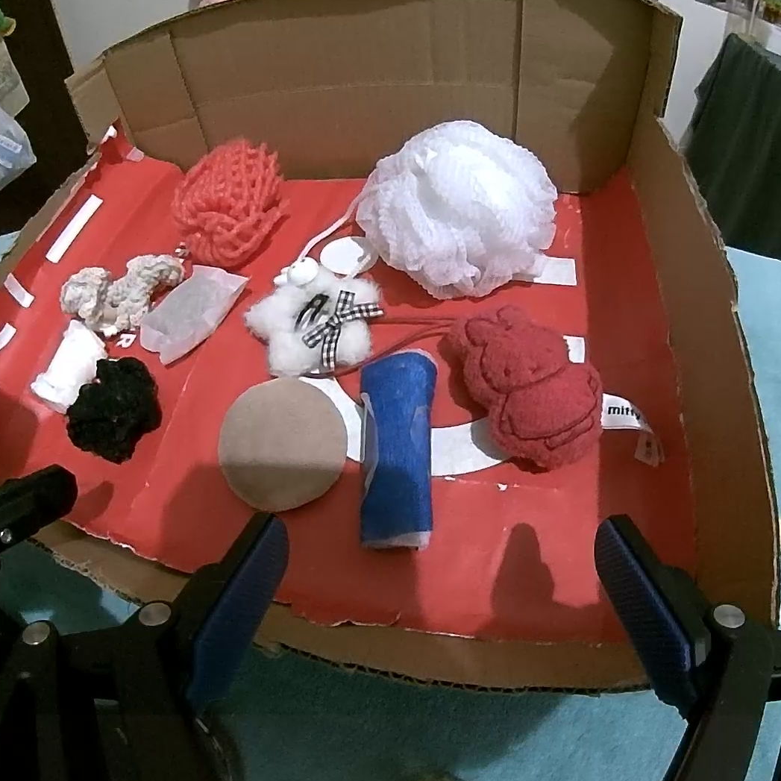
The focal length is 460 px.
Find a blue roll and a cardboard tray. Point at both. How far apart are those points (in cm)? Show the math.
Blue roll: pixel (397, 443), depth: about 15.9 cm
Cardboard tray: pixel (718, 339), depth: about 12.4 cm
Difference across the image: about 10.7 cm
Depth difference = 15.9 - 12.4 = 3.5 cm
Distance = sqrt(difference across the image^2 + depth difference^2) = sqrt(10.7^2 + 3.5^2) = 11.3 cm
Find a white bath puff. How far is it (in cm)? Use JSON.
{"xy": [464, 209], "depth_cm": 17.7}
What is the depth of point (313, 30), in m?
0.188
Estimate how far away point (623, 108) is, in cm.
20.3
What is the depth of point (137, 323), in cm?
21.2
